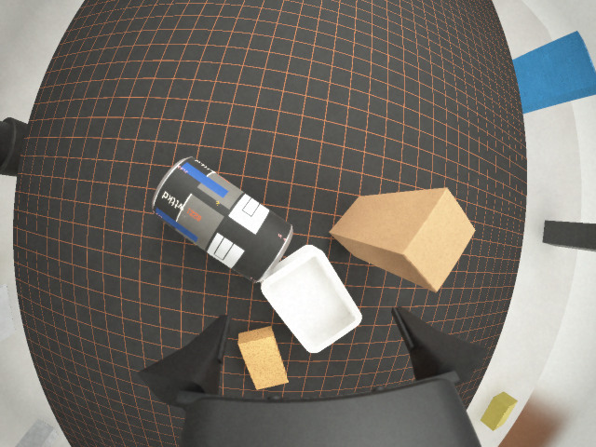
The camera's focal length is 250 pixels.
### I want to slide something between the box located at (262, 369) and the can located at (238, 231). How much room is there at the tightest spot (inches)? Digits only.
2.7

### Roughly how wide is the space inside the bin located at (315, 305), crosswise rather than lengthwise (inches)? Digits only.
2.3

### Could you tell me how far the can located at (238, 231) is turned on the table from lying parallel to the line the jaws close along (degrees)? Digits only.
36

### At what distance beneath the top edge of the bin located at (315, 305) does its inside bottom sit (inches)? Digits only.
0.8

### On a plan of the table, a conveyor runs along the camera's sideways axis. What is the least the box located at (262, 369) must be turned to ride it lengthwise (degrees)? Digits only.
77

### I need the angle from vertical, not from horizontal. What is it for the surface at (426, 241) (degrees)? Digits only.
90

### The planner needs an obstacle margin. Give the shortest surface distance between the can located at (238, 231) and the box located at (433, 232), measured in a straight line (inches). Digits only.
1.8

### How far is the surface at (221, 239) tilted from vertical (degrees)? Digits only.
71

